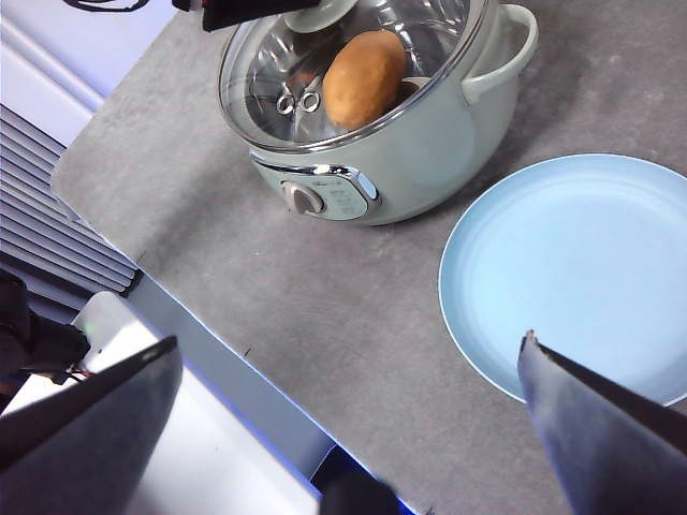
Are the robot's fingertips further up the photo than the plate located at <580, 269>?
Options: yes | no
no

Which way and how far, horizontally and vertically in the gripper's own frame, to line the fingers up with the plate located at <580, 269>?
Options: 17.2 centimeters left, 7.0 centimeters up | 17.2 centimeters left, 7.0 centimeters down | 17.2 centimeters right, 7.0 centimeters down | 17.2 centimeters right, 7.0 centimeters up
17.2 centimeters right, 7.0 centimeters down

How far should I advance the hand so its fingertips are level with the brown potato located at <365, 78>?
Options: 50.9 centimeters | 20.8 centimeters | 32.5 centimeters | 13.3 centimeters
32.5 centimeters

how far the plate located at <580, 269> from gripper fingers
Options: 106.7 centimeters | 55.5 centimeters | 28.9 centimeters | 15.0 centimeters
28.9 centimeters

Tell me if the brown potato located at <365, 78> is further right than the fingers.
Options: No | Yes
Yes

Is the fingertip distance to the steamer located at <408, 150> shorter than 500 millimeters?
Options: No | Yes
Yes

